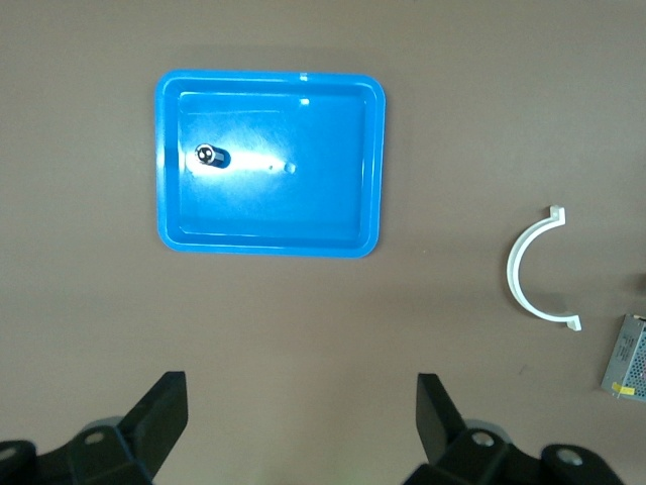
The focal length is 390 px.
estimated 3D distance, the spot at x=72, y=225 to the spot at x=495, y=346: 70.7 centimeters
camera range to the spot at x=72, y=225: 61.6 centimeters
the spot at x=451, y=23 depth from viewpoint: 57.0 centimeters
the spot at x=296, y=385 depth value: 64.8 centimeters
